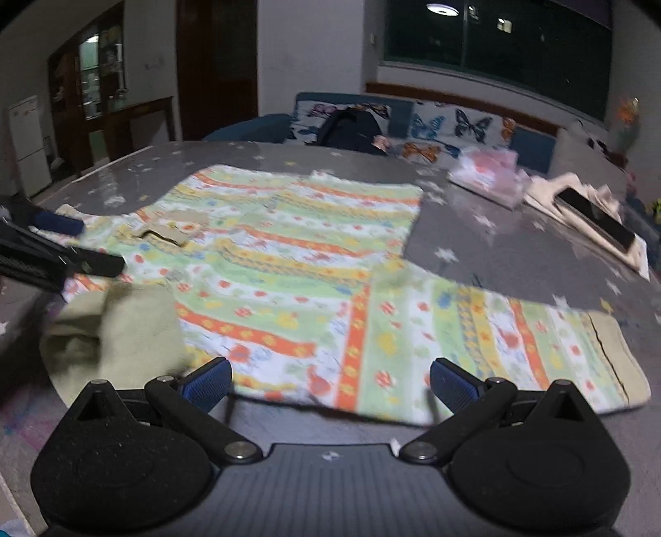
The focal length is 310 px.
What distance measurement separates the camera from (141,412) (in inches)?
3.00

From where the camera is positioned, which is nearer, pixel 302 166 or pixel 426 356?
pixel 426 356

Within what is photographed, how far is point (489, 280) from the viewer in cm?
25.0

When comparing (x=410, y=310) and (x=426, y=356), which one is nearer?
(x=426, y=356)

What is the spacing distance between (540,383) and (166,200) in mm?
446

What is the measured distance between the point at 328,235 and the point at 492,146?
162.0cm

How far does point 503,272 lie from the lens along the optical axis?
0.26 meters

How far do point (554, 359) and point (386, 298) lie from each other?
0.14 meters

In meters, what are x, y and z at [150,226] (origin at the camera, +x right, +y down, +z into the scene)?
(-0.201, -0.066, 0.297)

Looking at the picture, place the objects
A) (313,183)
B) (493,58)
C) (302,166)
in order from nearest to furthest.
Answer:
(313,183), (302,166), (493,58)

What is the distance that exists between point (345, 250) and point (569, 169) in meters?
1.77

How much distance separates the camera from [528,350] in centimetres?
18.0

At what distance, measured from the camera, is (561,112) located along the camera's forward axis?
160.7 cm

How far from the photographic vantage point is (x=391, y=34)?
1887mm

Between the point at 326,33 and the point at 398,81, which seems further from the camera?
the point at 398,81

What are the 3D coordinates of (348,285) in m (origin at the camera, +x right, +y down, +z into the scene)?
(0.014, 0.000, 0.230)

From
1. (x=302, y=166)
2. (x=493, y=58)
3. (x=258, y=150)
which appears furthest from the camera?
(x=493, y=58)

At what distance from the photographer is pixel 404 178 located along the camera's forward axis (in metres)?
0.45

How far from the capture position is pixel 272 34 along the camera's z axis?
5.266 ft

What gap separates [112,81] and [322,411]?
12.963 feet

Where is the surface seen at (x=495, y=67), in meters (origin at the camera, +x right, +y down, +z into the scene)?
(1.354, -1.783, 1.758)

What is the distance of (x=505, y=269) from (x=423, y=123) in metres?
1.59

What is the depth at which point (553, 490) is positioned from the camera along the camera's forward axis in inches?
1.38
